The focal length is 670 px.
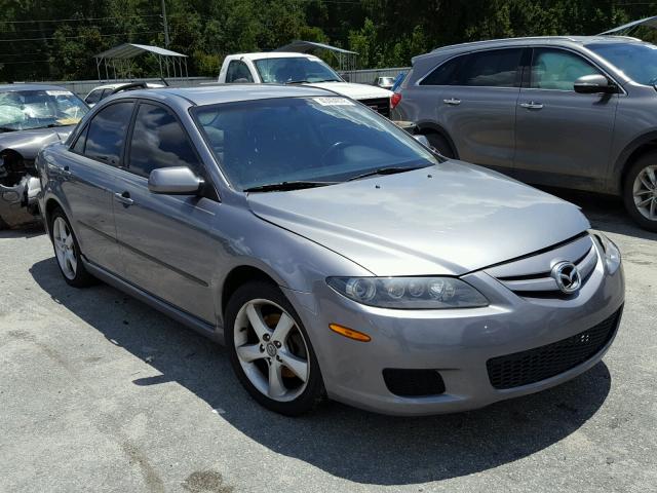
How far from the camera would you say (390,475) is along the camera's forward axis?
2838mm

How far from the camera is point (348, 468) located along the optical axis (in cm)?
290

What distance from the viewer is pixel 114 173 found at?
4586 millimetres

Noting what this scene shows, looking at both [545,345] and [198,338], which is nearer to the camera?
[545,345]

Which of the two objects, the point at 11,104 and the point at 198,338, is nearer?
the point at 198,338

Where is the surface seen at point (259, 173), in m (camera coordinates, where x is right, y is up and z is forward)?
(-0.39, 0.41, 3.75)

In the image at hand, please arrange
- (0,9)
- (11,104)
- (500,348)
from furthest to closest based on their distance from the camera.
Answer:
(0,9) → (11,104) → (500,348)

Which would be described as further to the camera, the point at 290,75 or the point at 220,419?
the point at 290,75

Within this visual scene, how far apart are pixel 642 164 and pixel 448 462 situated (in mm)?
4468

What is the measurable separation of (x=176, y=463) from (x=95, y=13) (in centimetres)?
7783

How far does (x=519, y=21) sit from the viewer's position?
45.9 metres

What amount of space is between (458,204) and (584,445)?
50.0 inches

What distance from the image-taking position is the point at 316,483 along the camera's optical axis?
2820 mm

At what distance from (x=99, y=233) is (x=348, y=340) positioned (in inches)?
106

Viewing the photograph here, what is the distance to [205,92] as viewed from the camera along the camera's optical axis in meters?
4.33

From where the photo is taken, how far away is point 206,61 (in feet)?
200

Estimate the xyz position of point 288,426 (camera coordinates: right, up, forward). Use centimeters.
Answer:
(-19, -88, 325)

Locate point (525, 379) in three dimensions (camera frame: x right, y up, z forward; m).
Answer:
(0.85, -0.57, 2.89)

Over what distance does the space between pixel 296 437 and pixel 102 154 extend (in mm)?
2789

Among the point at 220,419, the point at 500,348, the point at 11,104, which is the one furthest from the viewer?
the point at 11,104

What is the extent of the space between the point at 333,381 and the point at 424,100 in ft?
19.0

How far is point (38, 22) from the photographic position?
70.6 m

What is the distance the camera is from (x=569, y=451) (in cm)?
292
